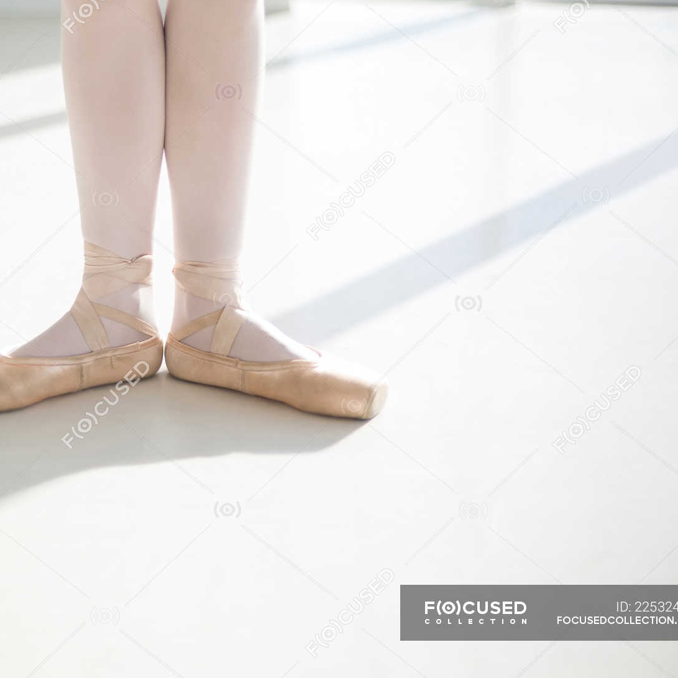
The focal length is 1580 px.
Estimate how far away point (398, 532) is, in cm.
131.9
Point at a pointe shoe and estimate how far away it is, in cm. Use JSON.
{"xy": [63, 371], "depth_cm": 154.0}
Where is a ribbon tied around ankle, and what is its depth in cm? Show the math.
Location: (104, 284)
Opposite edges: (94, 350), (117, 255)
Size in pixels = sqrt((117 - 94)^2 + (350 - 255)^2) = 98 px
Real size: about 9.7 cm
Distance from the camera = focal length * real size / size in pixels = 1580 * 9.7 / 98 = 156.4 cm
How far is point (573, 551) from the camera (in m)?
1.285
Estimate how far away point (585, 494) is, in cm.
136.0
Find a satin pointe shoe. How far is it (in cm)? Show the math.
Location: (263, 377)
Opposite edges: (176, 281), (373, 416)
Size in pixels = sqrt((373 - 176)^2 + (416 - 281)^2) = 239 px
Real size: about 23.1 cm
Distance from the camera = focal length * real size / size in pixels = 1580 * 23.1 / 239 = 152.7 cm
